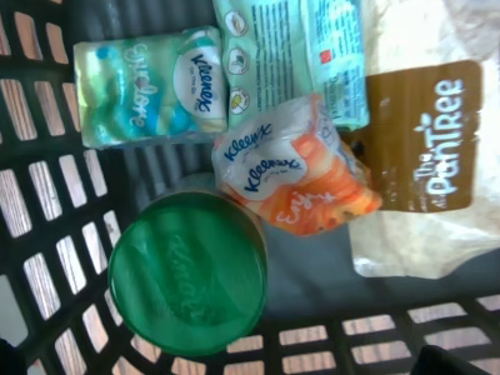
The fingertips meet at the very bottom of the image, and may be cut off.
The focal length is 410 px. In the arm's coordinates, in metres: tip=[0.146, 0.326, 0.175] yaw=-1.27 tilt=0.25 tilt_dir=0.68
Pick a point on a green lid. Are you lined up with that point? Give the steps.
Green lid: pixel (188, 268)
Where the gripper would land: (227, 265)
Gap right in the picture ≈ -0.016 m
Gap up in the picture ≈ -0.002 m
Picture right, in the arm's axes = (cos(yaw), sin(yaw)) = (cos(-1.27), sin(-1.27)) = (0.296, -0.955)
Picture up, in the arm's axes = (-sin(yaw), cos(yaw)) = (0.955, 0.296)
Move = gap right * picture right + gap up * picture up = -0.016 * (0.296, -0.955) + (-0.002) * (0.955, 0.296) = (-0.007, 0.015) m
Target = tip + move = (0.146, 0.326) + (-0.007, 0.015) = (0.139, 0.341) m
Distance to move = sqrt((-0.007)^2 + 0.015^2) = 0.017 m
Lined up (within 0.02 m)? 0.017 < 0.02, so yes
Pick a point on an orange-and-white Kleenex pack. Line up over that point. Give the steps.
Orange-and-white Kleenex pack: pixel (290, 171)
Where the gripper would land: (227, 265)
Gap right in the picture ≈ 0.025 m
Gap up in the picture ≈ 0.036 m
Picture right, in the arm's axes = (cos(yaw), sin(yaw)) = (cos(-1.27), sin(-1.27)) = (0.296, -0.955)
Picture up, in the arm's axes = (-sin(yaw), cos(yaw)) = (0.955, 0.296)
Move = gap right * picture right + gap up * picture up = 0.025 * (0.296, -0.955) + 0.036 * (0.955, 0.296) = (0.042, -0.013) m
Target = tip + move = (0.146, 0.326) + (0.042, -0.013) = (0.188, 0.313) m
Distance to move = sqrt(0.042^2 + (-0.013)^2) = 0.044 m
Lined up already (within 0.02 m)? 0.044 >= 0.02, so no
